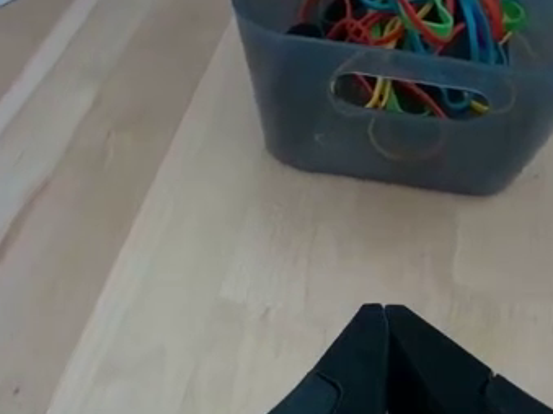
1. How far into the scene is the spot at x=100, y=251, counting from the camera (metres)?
0.229 m
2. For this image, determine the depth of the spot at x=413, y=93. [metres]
0.202 m
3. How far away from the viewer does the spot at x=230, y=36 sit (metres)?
0.306 m
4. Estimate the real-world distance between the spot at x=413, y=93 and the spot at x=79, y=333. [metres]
0.159 m
